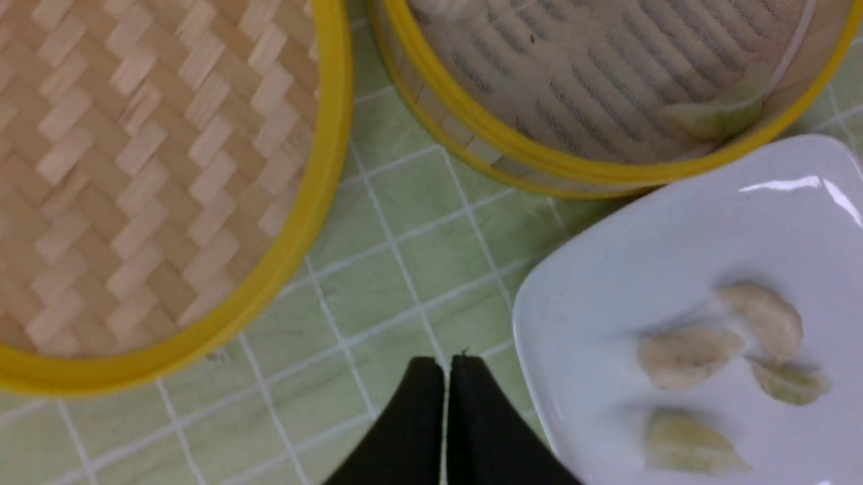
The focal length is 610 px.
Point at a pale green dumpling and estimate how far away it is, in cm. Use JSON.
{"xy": [688, 448], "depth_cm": 32.8}
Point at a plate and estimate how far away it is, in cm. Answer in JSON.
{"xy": [756, 223], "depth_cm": 36.4}
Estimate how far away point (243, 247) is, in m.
0.273
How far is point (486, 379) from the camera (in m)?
0.101
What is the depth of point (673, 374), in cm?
32.9
